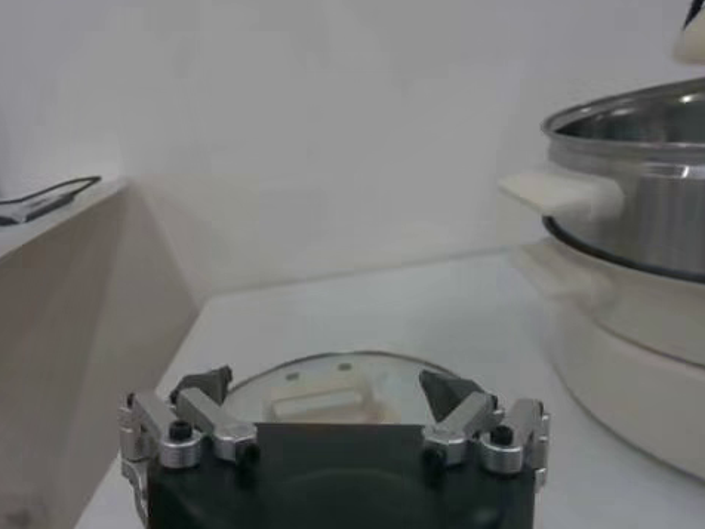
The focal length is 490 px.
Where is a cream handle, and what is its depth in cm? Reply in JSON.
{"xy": [565, 194], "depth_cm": 28.5}
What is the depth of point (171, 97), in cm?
67.2
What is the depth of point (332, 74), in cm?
64.2
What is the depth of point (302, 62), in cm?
64.1
